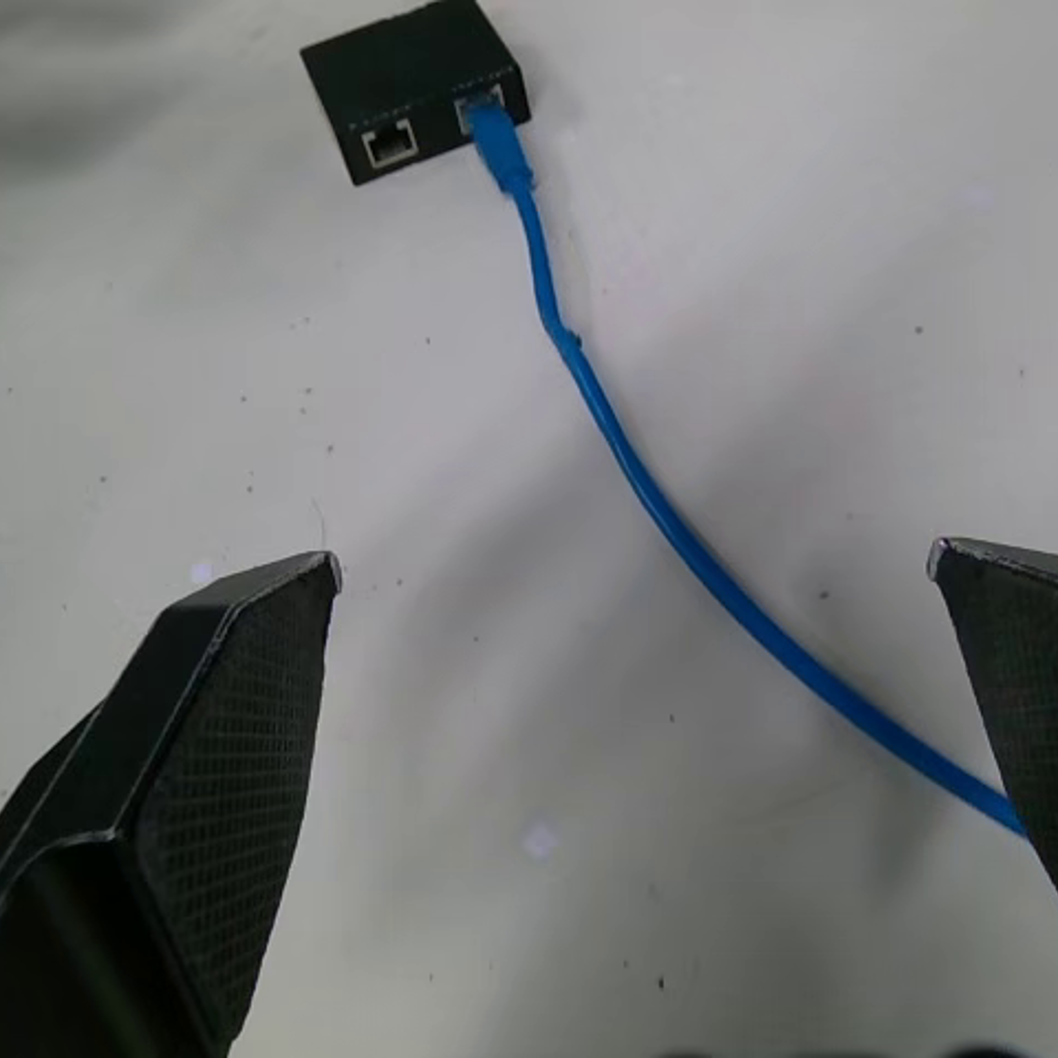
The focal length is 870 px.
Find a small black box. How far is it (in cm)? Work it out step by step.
Pixel: (397, 82)
Endpoints: (329, 117), (508, 49)
Apparent size = √((508 - 329)² + (117 - 49)²) = 191 px
True size ≈ 4.7 cm
Depth = focal length × true size / apparent size = 870 × 4.7 / 191 = 21.4 cm
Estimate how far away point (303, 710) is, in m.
0.089
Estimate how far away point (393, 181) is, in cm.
21.9
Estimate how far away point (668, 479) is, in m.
0.172
